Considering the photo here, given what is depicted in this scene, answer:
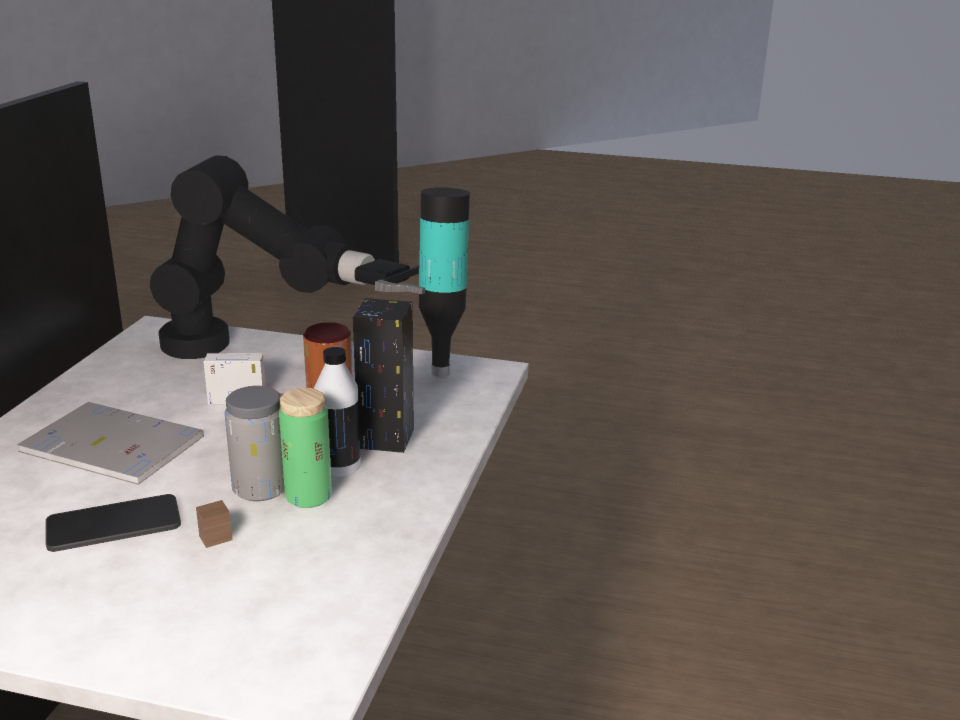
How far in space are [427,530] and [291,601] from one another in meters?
0.21

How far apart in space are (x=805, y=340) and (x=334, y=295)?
5.411 feet

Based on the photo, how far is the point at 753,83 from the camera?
6420 millimetres

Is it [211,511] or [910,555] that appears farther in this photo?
[910,555]

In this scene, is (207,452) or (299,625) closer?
(299,625)

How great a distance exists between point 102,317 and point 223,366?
1.445 ft

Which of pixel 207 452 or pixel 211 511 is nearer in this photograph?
pixel 211 511

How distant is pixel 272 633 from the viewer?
1138mm

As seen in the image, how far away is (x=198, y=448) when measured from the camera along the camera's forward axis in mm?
1495

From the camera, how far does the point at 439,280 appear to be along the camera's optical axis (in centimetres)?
161.4

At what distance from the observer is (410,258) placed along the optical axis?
412.7 cm

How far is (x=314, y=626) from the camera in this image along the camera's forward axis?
1.15 m

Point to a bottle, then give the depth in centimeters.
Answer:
[340,412], 139.0 centimeters

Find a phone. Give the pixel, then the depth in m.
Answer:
(111, 522), 1.309 m

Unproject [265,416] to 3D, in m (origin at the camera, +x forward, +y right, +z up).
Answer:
(1.323, -0.274, -0.072)

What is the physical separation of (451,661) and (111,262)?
99.8 cm

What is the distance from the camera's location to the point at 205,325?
1773 millimetres

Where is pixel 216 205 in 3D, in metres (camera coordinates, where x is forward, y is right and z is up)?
(1.635, -0.415, 0.243)

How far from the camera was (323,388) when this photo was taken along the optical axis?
138.2cm
